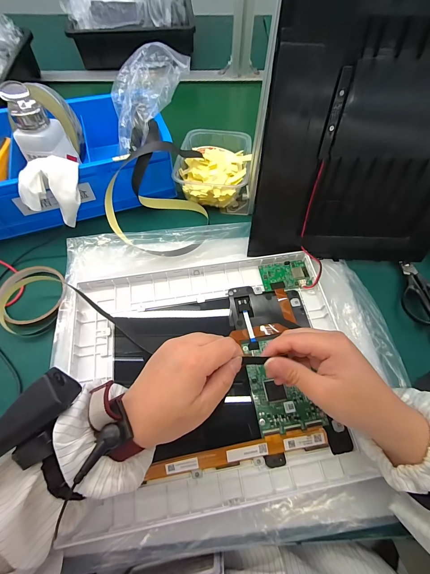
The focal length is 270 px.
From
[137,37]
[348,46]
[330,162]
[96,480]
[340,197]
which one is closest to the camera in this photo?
[96,480]

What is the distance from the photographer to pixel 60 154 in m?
0.37

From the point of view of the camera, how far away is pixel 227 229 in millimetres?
369

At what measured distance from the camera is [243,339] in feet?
1.02

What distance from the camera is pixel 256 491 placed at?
0.26m

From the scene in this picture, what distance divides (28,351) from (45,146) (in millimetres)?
264

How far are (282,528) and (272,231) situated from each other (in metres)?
0.30

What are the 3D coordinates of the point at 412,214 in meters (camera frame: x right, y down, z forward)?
(0.241, -0.088, 0.326)

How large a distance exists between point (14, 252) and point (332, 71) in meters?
0.44

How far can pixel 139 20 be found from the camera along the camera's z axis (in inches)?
23.71

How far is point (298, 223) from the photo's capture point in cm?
33.8

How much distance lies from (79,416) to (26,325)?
210 mm

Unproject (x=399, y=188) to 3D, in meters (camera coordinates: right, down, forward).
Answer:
(0.212, -0.113, 0.308)

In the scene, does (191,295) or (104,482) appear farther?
(191,295)

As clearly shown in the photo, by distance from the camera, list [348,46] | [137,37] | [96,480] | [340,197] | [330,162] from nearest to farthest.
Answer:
[96,480] → [348,46] → [330,162] → [340,197] → [137,37]

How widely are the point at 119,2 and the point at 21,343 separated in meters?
0.77

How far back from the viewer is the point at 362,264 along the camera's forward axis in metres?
0.42

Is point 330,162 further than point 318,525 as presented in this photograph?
Yes

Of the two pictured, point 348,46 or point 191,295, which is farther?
point 191,295

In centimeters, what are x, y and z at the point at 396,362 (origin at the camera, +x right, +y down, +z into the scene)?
(21.1, 8.8, 31.2)

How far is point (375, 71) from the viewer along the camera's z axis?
0.771 ft

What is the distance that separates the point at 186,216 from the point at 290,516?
391 millimetres

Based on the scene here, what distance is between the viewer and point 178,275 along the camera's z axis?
1.173 feet
